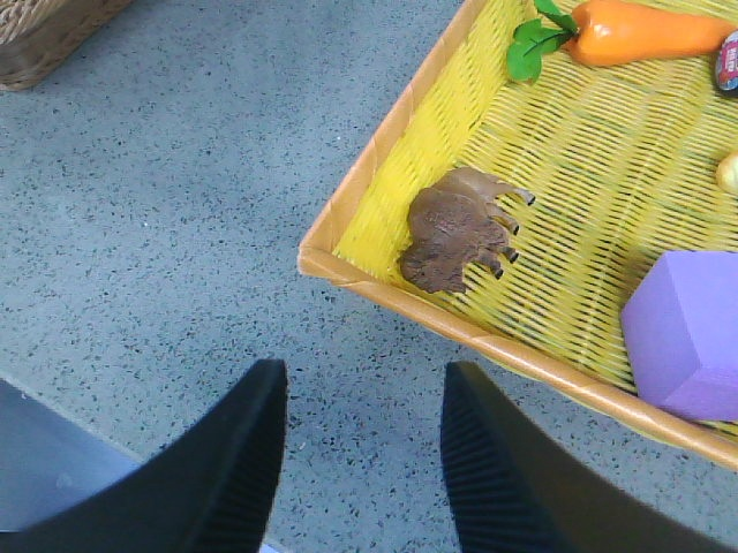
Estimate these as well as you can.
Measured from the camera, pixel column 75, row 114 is 14.6 inches away.
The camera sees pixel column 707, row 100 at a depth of 15.7 inches.
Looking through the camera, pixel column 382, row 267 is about 11.3 inches away.
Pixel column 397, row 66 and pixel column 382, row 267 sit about 7.4 inches from each other.
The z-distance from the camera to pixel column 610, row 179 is 14.1 inches.
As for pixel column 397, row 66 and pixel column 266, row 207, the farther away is pixel column 397, row 66.
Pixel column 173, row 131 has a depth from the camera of 14.4 inches.
